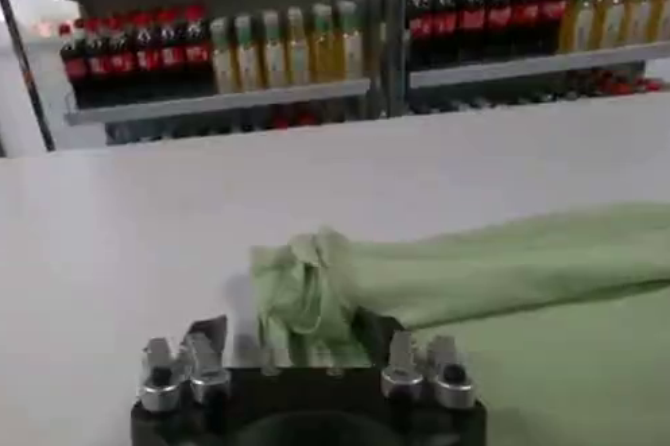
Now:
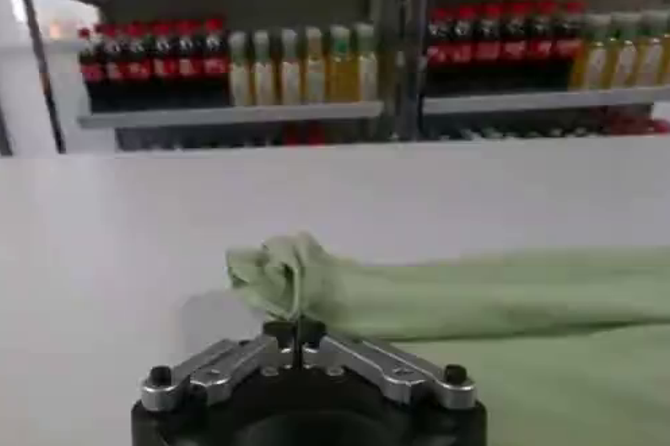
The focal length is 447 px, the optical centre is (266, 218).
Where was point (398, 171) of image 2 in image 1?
[375, 147]
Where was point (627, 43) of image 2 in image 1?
[615, 2]
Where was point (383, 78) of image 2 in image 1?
[368, 55]
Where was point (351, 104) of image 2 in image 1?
[338, 83]
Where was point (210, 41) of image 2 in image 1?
[192, 28]
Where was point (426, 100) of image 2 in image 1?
[413, 74]
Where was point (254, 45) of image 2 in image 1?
[235, 29]
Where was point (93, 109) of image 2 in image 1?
[80, 106]
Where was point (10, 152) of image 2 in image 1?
[2, 155]
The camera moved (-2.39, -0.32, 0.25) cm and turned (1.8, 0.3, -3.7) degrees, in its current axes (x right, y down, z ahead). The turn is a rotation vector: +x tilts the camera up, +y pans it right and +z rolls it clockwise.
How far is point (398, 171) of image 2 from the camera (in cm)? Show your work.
Same point in image 1: (375, 147)
Lens distortion: small
Corrected for the turn = (375, 147) rotated by (-1.8, -0.3, 3.7) degrees = (376, 168)
Disparity in x = 376 - 398 = -22 px
Pixels from centre = 376 - 266 = 110 px
Depth = (focal length * move right - pixels from centre * move ahead) / disparity = (447 * (-2.39) - 110 * 0.25) / (-22) = (-1068.33 - 27.5) / (-22) = -1095.83 / (-22) = 49.8 cm
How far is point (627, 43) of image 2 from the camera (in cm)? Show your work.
Same point in image 1: (615, 2)
Lens distortion: small
Corrected for the turn = (615, 2) rotated by (-1.8, -0.3, 3.7) degrees = (619, 42)
Disparity in x = 619 - 627 = -8 px, too small to triangulate
Depth by eye ≈ 119.5 cm
